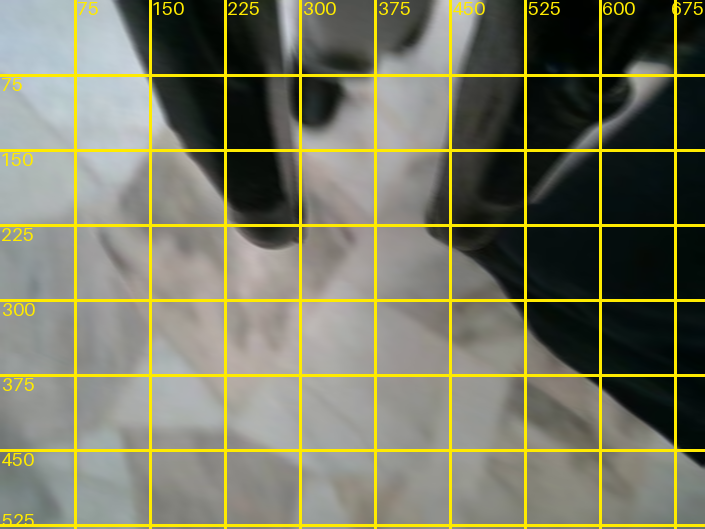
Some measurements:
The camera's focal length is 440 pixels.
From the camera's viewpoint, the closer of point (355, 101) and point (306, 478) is point (355, 101).
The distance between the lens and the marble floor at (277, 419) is 68 centimeters.
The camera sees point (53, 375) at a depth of 63 centimeters.
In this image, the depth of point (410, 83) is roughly 61 centimeters.
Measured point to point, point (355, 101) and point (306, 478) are 58 centimeters apart.
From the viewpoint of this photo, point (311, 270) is 64 centimeters away.
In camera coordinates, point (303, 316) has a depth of 65 centimeters.
